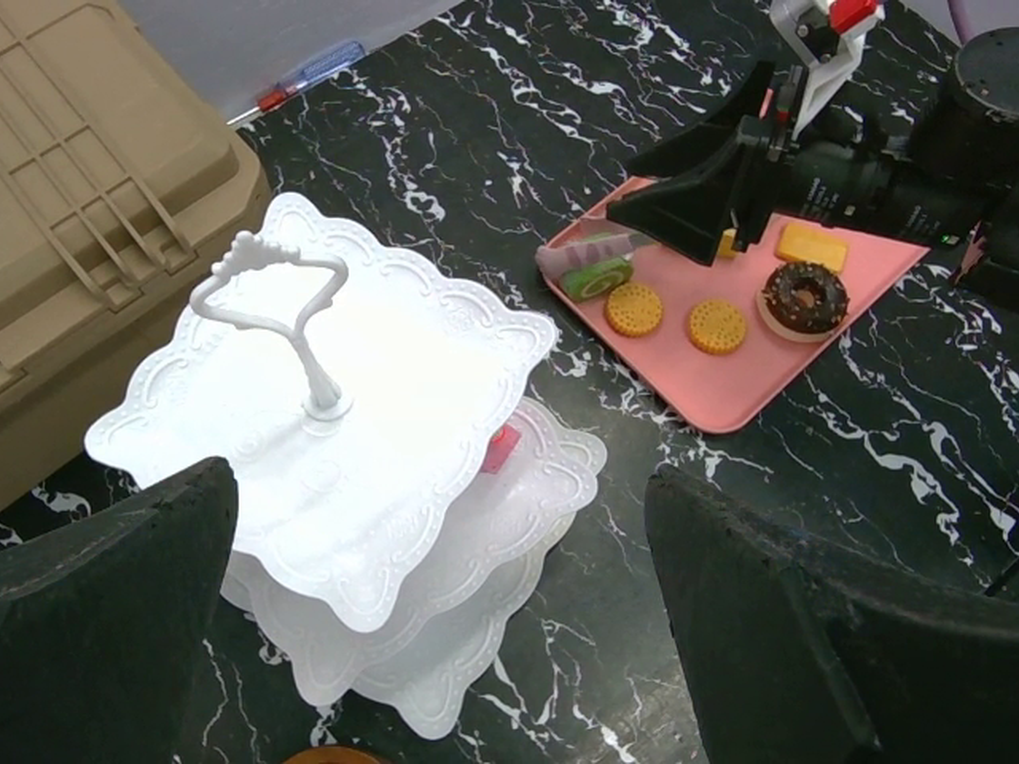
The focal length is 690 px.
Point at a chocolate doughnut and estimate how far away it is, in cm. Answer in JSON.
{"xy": [801, 298], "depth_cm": 56.3}
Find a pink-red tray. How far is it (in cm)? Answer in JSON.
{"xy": [717, 389], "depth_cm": 55.6}
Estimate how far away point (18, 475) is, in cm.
49.8
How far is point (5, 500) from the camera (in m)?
0.513
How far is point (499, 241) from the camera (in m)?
0.612
